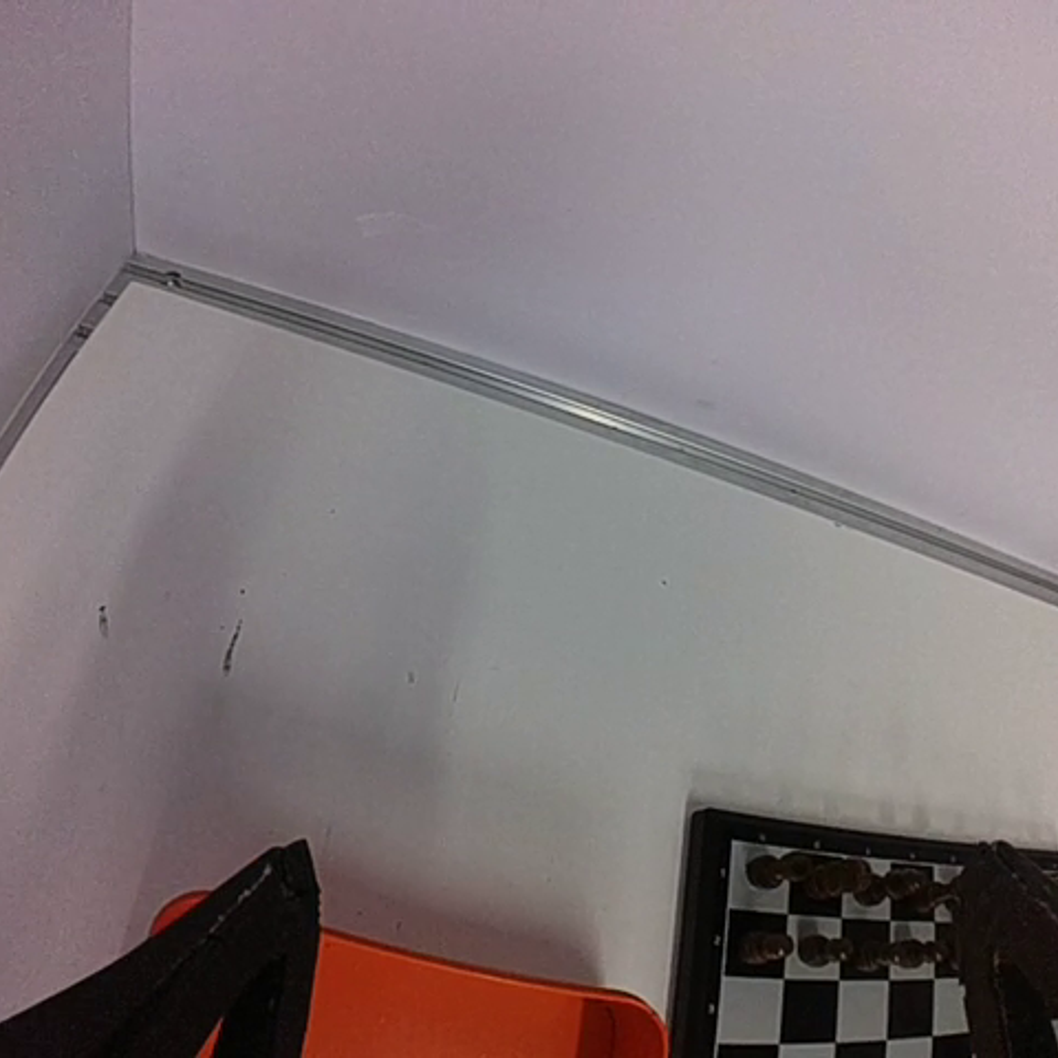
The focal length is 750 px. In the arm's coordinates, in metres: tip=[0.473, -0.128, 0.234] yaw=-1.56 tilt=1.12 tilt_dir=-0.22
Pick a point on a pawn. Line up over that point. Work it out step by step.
Pawn: pixel (759, 948)
Spot straight below the gripper: (398, 943)
Offset right in the image ≈ 0.149 m
Offset up in the image ≈ 0.003 m
Image right, in the arm's axes = (cos(yaw), sin(yaw)) = (cos(-1.56), sin(-1.56)) = (0.011, -1.000)
Image up, in the arm's axes = (-sin(yaw), cos(yaw)) = (1.000, 0.011)
Move = offset right * image right + offset up * image up = 0.149 * (0.011, -1.000) + 0.003 * (1.000, 0.011) = (0.005, -0.149) m
Goal = tip + move = (0.473, -0.128) + (0.005, -0.149) = (0.478, -0.277) m
Length of the move = sqrt(0.005^2 + (-0.149)^2) = 0.149 m
Lined up before the move (within 0.02 m)? 0.149 >= 0.02, so no
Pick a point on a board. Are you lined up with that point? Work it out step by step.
Board: pixel (787, 1008)
Spot straight below the gripper: (398, 943)
Offset right in the image ≈ 0.172 m
Offset up in the image ≈ -0.026 m
Image right, in the arm's axes = (cos(yaw), sin(yaw)) = (cos(-1.56), sin(-1.56)) = (0.011, -1.000)
Image up, in the arm's axes = (-sin(yaw), cos(yaw)) = (1.000, 0.011)
Move = offset right * image right + offset up * image up = 0.172 * (0.011, -1.000) + (-0.026) * (1.000, 0.011) = (-0.024, -0.172) m
Goal = tip + move = (0.473, -0.128) + (-0.024, -0.172) = (0.449, -0.300) m
Length of the move = sqrt((-0.024)^2 + (-0.172)^2) = 0.174 m
Lined up (within 0.02 m)? 0.174 >= 0.02, so no
